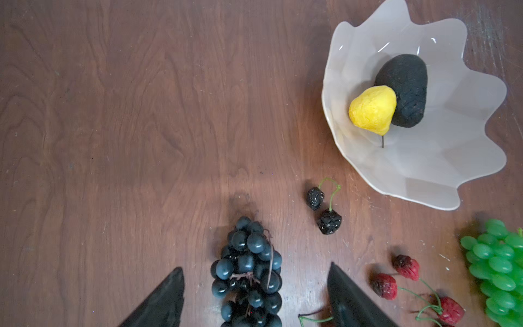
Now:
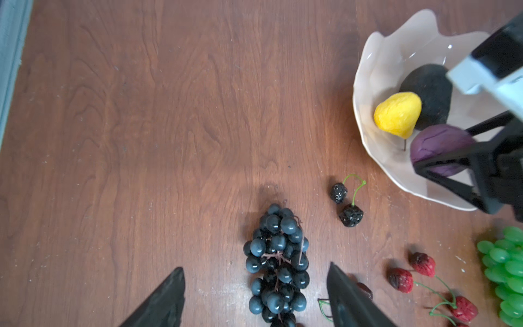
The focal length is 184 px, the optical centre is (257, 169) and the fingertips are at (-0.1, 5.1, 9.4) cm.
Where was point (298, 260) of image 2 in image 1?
[267, 282]
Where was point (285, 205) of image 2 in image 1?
[256, 217]
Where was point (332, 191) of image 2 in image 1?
[308, 197]
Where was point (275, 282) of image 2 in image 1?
[247, 306]
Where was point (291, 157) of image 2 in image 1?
[263, 163]
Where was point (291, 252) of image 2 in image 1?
[260, 272]
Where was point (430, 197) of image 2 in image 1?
[409, 197]
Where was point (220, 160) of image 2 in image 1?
[183, 171]
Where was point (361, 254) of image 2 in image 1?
[342, 261]
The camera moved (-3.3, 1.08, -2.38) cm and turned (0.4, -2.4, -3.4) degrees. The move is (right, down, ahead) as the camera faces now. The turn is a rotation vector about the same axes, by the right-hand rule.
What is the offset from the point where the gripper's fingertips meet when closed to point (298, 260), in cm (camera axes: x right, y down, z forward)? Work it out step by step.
Same point in image 1: (267, 282)
Lens distortion: small
With the camera's turn undone = (267, 282) rotated by (-0.4, 2.4, 3.4) degrees = (268, 285)
Parallax in x = 268 - 298 = -30 px
Pixels from centre = 268 - 257 = 11 px
Depth = (focal length × move right - pixels from centre × move ahead) / parallax = (184 × (-3.3) - 11 × (-2.38)) / (-30) = (-607.2 - (-26.18)) / (-30) = -581.02 / (-30) = 19.4 cm
Right of the camera ≈ 4.3 cm
Down from the camera ≈ 9.0 cm
From the fingertips = (right, down, depth) - fingertips = (4.3, 9.0, 19.4) - (-0.1, 5.1, 9.4) = (4.4, 3.9, 10.0) cm
Between the fingers? no
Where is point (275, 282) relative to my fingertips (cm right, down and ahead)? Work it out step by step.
Same point in image 1: (247, 306)
Lens distortion: small
With the camera's turn undone = (247, 306) rotated by (-0.4, 2.4, 3.4) degrees = (247, 307)
Parallax in x = 247 - 275 = -28 px
Pixels from centre = 247 - 257 = -10 px
Depth = (focal length × move right - pixels from centre × move ahead) / parallax = (184 × (-3.3) - (-10) × (-2.38)) / (-28) = (-607.2 - 23.8) / (-28) = -631 / (-28) = 22.5 cm
Right of the camera ≈ 2.3 cm
Down from the camera ≈ 13.0 cm
From the fingertips = (right, down, depth) - fingertips = (2.3, 13.0, 22.5) - (-0.1, 5.1, 9.4) = (2.4, 7.9, 13.1) cm
Between the fingers? no
